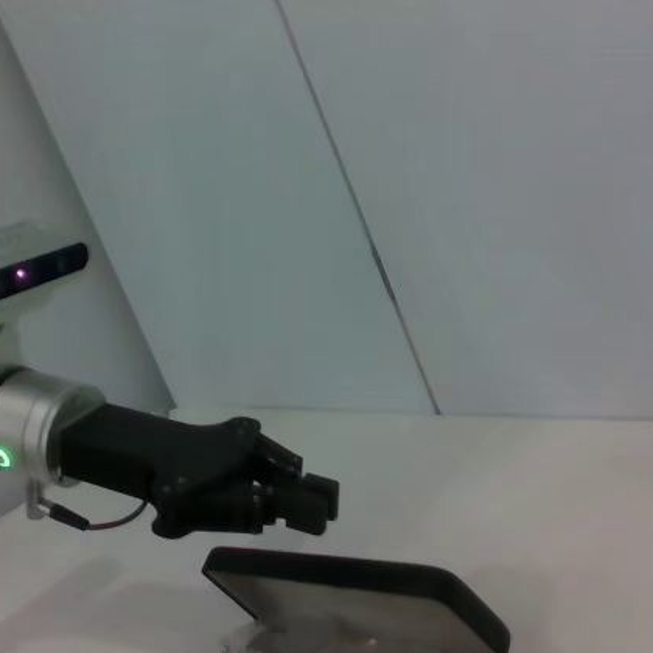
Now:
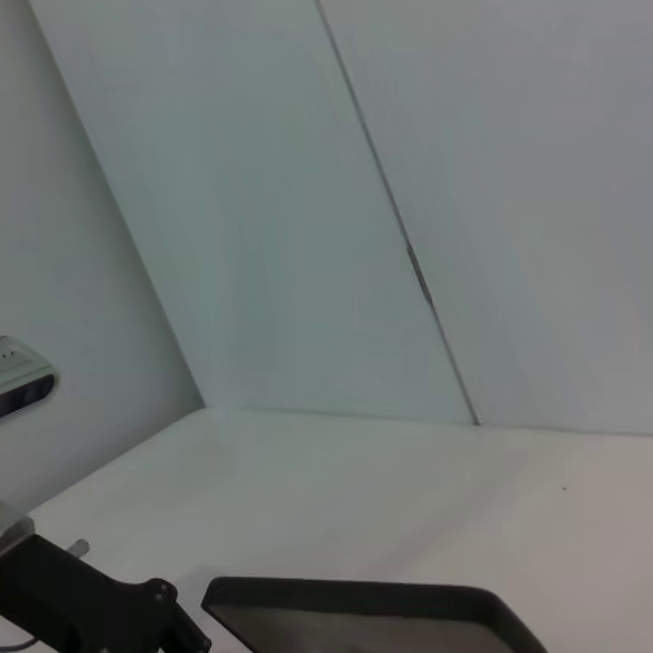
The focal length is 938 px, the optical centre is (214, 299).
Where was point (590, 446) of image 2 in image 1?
[542, 432]
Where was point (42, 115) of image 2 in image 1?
[15, 126]
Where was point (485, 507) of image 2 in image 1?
[448, 490]
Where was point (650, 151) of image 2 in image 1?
[593, 159]
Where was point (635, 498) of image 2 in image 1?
[584, 476]
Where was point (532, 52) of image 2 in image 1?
[486, 68]
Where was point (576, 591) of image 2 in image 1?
[533, 561]
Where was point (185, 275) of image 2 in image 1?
[157, 279]
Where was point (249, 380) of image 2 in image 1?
[220, 379]
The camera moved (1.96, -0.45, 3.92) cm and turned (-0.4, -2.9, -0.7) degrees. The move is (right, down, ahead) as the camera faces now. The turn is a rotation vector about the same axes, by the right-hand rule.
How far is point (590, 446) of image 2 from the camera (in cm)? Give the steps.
In image 1: (542, 432)
Lens distortion: small
With the camera's turn undone = (542, 432) rotated by (0.4, 2.9, 0.7) degrees = (594, 432)
Disparity in y = 432 - 446 = -14 px
Pixels from centre = 432 - 299 = 133 px
Depth = (focal length · move down - pixels from centre · move ahead) / disparity = (938 · (-0.45) - 133 · 3.92) / (-14) = (-422.1 - 521.36) / (-14) = -943.46 / (-14) = 67.4 cm
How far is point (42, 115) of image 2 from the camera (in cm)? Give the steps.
In image 1: (15, 126)
Lens distortion: small
With the camera's turn undone = (15, 126) rotated by (0.4, 2.9, 0.7) degrees = (66, 119)
Disparity in x = 66 - 42 = 24 px
Pixels from centre = 66 - 214 = -148 px
Depth = (focal length · move right - pixels from centre · move ahead) / disparity = (938 · 1.96 - (-148) · 3.92) / 24 = (1838.48 - (-580.16)) / 24 = 2418.64 / 24 = 100.8 cm
